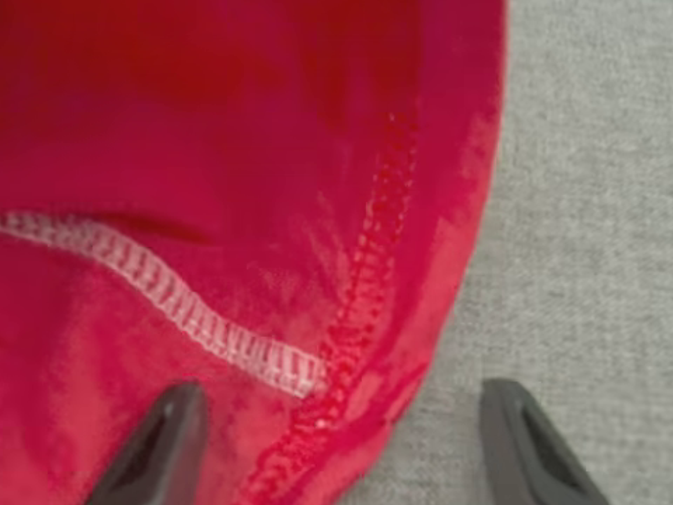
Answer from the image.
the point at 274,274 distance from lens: 4 in.
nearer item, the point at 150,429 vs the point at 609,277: The point at 150,429.
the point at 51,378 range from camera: 4 in.
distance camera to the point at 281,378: 4 in.
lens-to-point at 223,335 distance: 4 in.
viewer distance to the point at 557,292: 5 in.
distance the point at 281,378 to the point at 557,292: 2 in.
